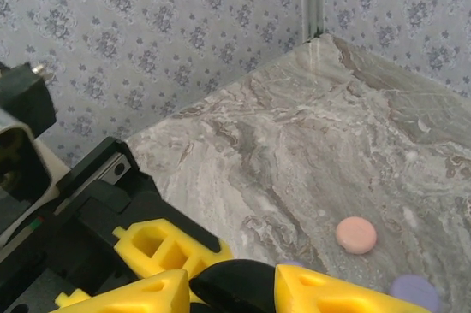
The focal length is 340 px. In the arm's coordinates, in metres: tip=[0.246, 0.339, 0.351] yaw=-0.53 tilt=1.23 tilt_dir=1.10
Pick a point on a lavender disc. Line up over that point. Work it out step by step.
Lavender disc: at (415, 293)
Where the gripper would land: (236, 294)
Gap right in the image ≈ 0.152 m
Gap up in the image ≈ 0.108 m
Image right, in the arm's axes = (cos(yaw), sin(yaw)) = (cos(-0.53), sin(-0.53)) = (0.863, -0.506)
Image up, in the arm's axes = (-sin(yaw), cos(yaw)) = (0.506, 0.863)
Move = gap right × image right + gap up × image up = 0.152 × (0.863, -0.506) + 0.108 × (0.506, 0.863) = (0.186, 0.016) m
New position = tip + move = (0.246, 0.339) + (0.186, 0.016) = (0.432, 0.355) m
Distance to move = √(0.186² + 0.016²) = 0.187 m
Lined up before the move (within 0.02 m)? 0.187 ≥ 0.02, so no
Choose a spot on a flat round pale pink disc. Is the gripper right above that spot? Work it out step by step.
Flat round pale pink disc: at (355, 234)
Where the gripper would land: (236, 294)
Gap right in the image ≈ 0.109 m
Gap up in the image ≈ 0.187 m
Image right, in the arm's axes = (cos(yaw), sin(yaw)) = (cos(-0.53), sin(-0.53)) = (0.863, -0.506)
Image up, in the arm's axes = (-sin(yaw), cos(yaw)) = (0.506, 0.863)
Move = gap right × image right + gap up × image up = 0.109 × (0.863, -0.506) + 0.187 × (0.506, 0.863) = (0.189, 0.106) m
New position = tip + move = (0.246, 0.339) + (0.189, 0.106) = (0.435, 0.445) m
Distance to move = √(0.189² + 0.106²) = 0.217 m
Lined up (within 0.02 m)? 0.217 ≥ 0.02, so no
